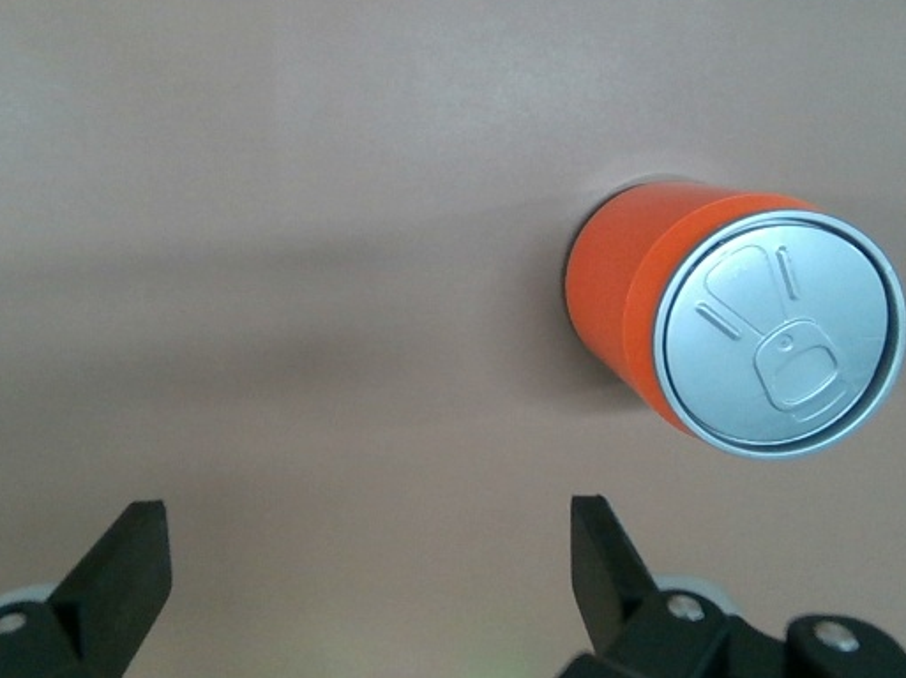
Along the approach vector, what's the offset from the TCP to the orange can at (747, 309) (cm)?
Around 26.6 cm forward.
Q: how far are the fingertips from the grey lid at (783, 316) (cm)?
About 36.3 cm straight-line.
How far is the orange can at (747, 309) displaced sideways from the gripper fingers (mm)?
Should be 223 mm to the right.
